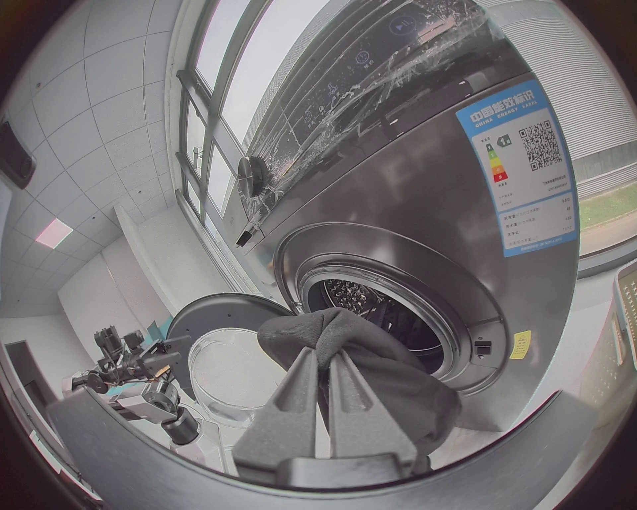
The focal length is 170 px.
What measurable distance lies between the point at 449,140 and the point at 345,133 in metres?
0.08

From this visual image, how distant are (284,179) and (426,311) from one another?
0.23 metres

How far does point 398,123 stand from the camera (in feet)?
0.31

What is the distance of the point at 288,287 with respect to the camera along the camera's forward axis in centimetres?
40.3

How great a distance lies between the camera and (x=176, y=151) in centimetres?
200.4

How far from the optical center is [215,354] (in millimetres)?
369

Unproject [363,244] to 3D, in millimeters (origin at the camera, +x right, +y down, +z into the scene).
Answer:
(50, -11, 190)

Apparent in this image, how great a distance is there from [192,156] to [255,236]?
263.3 cm

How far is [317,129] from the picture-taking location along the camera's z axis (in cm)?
12.9

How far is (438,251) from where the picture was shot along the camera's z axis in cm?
13.0

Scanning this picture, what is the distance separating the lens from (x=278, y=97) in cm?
14.0

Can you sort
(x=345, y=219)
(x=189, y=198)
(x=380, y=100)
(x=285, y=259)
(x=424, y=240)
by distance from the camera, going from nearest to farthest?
(x=380, y=100) → (x=424, y=240) → (x=345, y=219) → (x=285, y=259) → (x=189, y=198)

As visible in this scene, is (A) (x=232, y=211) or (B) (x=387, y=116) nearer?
(B) (x=387, y=116)

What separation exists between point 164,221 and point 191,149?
1.96 meters

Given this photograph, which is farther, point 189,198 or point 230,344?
point 189,198

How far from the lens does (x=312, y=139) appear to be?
0.14 m

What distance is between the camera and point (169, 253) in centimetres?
276.7

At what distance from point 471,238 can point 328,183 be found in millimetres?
135

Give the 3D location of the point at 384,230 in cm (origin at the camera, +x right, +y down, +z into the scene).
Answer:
(6.2, -2.2, 15.6)

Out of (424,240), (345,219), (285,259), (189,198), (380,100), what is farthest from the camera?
(189,198)

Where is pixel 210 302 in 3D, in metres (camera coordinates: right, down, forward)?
(-0.266, 0.120, 0.373)

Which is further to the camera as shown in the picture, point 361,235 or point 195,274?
point 195,274

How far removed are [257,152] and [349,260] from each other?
19.1cm
